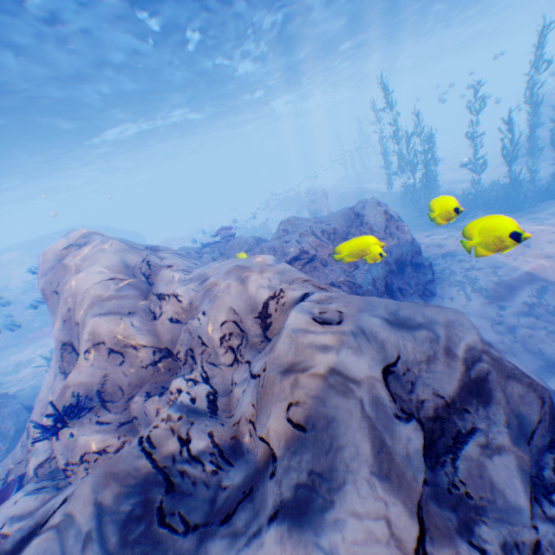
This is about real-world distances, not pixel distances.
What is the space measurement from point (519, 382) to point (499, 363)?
0.67 feet

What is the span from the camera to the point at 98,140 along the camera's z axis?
2566cm

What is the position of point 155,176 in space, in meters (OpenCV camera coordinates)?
(-31.67, -26.26, 72.12)

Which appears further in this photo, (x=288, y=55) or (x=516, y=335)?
(x=288, y=55)

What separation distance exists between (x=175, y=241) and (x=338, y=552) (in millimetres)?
35287

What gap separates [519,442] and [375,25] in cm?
2819

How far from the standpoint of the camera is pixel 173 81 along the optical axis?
18.8 metres

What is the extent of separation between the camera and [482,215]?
14.5 meters

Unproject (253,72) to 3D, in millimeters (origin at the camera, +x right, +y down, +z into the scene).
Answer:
(-1897, -16317, 22078)

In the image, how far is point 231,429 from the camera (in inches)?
114

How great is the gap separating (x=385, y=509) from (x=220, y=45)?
21.0 m

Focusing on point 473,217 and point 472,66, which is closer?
point 473,217

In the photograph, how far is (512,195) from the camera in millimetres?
13555

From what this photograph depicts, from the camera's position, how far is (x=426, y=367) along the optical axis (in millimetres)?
2564

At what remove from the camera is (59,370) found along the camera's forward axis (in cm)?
538

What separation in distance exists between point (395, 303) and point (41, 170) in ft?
127

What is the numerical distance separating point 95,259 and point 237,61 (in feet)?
64.1

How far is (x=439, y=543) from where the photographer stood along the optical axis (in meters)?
1.99

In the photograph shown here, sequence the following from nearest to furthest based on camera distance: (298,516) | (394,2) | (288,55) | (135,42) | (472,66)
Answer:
1. (298,516)
2. (135,42)
3. (394,2)
4. (288,55)
5. (472,66)

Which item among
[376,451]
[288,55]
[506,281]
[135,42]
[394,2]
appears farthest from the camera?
[288,55]

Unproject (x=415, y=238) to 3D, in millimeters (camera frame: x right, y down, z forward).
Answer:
(6079, -1734, 12195)

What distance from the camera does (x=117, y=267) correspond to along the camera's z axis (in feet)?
18.4

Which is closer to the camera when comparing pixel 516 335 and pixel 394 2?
pixel 516 335
